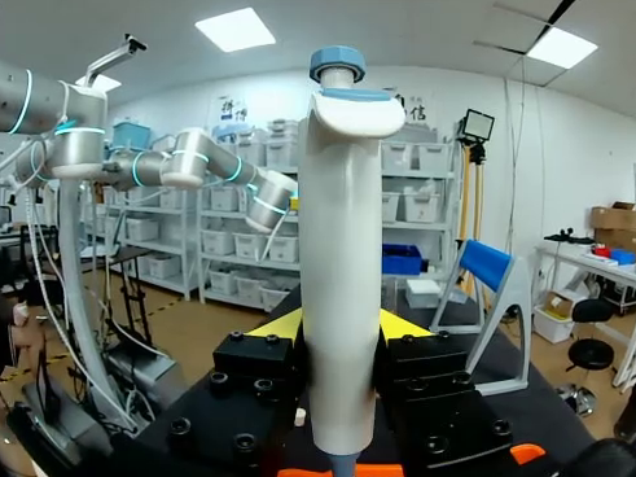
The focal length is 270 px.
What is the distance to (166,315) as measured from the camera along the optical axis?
2.254m

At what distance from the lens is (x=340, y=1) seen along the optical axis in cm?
149.4

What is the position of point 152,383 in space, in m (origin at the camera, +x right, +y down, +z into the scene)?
(-0.732, 0.643, 0.910)

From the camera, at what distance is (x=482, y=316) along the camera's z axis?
63.2cm

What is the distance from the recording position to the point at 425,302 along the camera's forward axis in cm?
85.9

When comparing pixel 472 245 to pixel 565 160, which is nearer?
pixel 472 245

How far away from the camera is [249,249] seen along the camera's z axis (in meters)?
2.484

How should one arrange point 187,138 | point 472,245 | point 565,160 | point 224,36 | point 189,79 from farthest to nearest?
1. point 189,79
2. point 565,160
3. point 224,36
4. point 187,138
5. point 472,245

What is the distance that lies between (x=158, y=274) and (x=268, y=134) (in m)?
2.072

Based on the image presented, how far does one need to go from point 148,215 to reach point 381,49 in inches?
137.74

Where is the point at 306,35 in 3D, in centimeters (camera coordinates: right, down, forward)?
(-15.2, -185.8, 202.3)

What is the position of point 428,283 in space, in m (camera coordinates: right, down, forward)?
(0.395, 0.168, 0.928)

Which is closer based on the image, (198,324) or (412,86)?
(198,324)

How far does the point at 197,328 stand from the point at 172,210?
4.079ft

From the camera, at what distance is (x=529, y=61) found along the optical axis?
1.673 metres

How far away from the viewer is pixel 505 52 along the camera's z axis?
1.677 meters

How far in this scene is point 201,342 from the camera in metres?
1.891

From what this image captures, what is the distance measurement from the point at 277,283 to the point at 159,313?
1234mm

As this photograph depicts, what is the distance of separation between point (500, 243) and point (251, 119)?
306.5 centimetres

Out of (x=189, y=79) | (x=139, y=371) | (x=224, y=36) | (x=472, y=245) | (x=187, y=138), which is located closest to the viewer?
(x=472, y=245)

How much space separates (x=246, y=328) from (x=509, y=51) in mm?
3517

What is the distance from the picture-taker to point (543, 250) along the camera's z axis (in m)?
1.929

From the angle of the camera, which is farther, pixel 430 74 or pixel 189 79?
pixel 189 79
